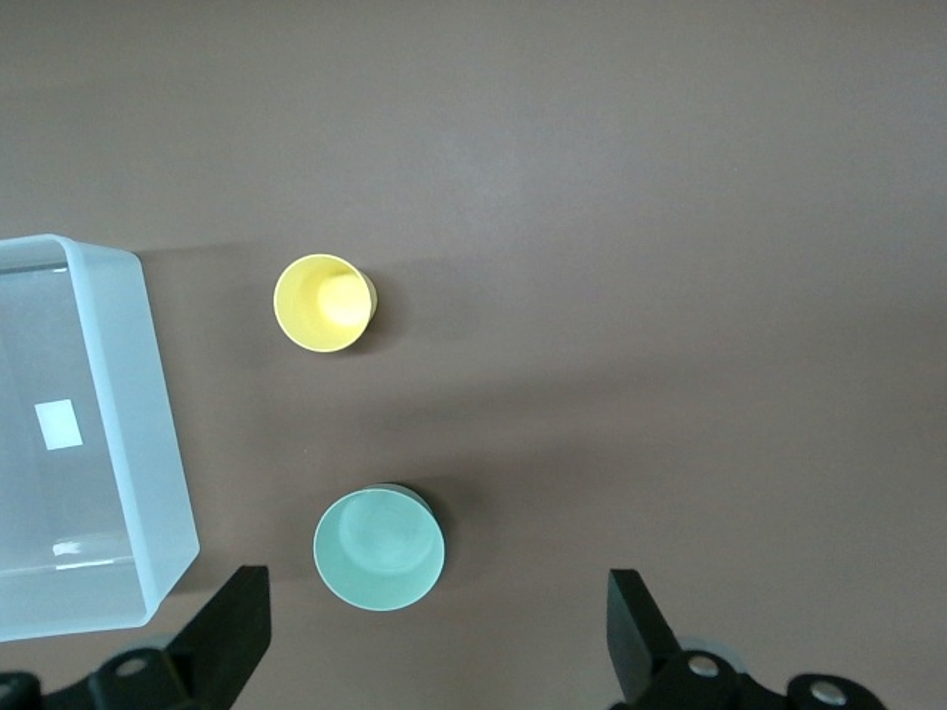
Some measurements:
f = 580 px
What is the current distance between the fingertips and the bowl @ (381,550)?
41.7 centimeters.
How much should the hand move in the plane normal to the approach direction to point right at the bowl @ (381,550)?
Left: 8.4 centimeters / down: 15.5 centimeters.
